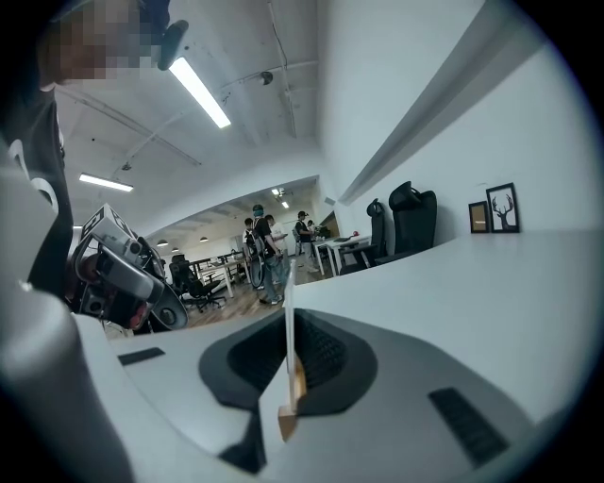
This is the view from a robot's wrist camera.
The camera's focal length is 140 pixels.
Query: How far off is point (253, 273) from whoever took this picture, in m?
Result: 2.07 m
Query: Depth ordering question: point (380, 156) in front of point (180, 144) relative to the camera?
Result: yes
Query: I'd like the distance from the camera to point (396, 127). (in m)
Result: 0.66 m
Query: Depth estimate for point (219, 172), please. (in m)
Result: 2.94 m
Query: Give me the range from the camera to point (259, 165). (in m)
Result: 2.88 m
Query: Give me the depth of point (206, 136). (in m)
Result: 2.22 m
Query: How long would a straight line from point (253, 273) to point (396, 127) be, in m?
Result: 2.26 m
